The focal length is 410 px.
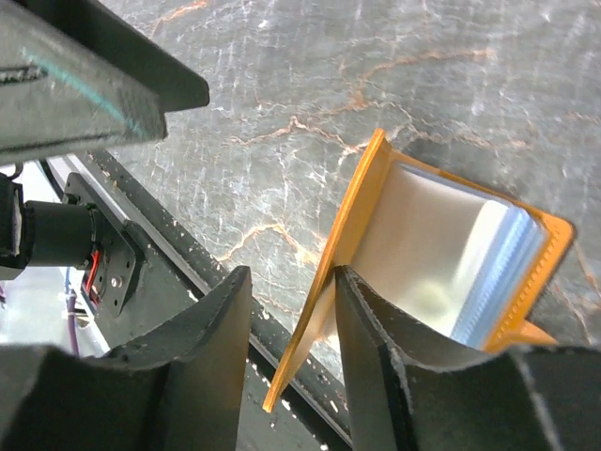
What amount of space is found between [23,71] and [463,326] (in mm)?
176

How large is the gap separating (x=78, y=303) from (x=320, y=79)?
0.364 m

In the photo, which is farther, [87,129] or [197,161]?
[197,161]

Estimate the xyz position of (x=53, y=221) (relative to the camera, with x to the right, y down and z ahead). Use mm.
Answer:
(-225, -4, 365)

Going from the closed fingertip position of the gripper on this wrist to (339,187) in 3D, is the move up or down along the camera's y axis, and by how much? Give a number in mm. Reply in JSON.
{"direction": "up", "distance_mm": 39}

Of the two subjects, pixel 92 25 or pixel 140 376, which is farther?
pixel 92 25

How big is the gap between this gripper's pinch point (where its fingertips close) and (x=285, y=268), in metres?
0.097

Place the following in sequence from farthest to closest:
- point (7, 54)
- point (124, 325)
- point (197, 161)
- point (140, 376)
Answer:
1. point (124, 325)
2. point (197, 161)
3. point (7, 54)
4. point (140, 376)

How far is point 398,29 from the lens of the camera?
0.205 m

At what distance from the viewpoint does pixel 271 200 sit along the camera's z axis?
25.7 centimetres

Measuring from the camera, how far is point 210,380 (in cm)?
7.8

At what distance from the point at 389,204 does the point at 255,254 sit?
0.342 feet

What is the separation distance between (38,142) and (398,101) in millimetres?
156

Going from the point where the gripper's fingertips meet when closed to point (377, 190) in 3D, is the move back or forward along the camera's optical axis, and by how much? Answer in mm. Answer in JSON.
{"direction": "forward", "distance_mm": 39}

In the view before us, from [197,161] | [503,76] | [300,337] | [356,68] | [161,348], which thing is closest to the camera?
[161,348]

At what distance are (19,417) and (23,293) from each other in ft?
2.177

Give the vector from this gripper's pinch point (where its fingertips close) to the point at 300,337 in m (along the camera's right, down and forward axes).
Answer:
(0.002, 0.024, 0.001)

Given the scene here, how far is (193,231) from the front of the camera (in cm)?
31.0

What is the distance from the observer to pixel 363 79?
218 millimetres

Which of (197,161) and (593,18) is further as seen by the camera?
(197,161)

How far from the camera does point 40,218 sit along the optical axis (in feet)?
1.175

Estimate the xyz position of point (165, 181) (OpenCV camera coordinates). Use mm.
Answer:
(-114, -37, 344)

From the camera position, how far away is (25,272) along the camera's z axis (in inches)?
22.38

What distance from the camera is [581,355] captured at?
3.3 cm

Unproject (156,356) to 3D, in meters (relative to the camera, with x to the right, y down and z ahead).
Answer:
(-0.024, 0.022, 0.068)

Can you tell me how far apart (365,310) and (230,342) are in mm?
34

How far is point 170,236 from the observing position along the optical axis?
0.338 metres
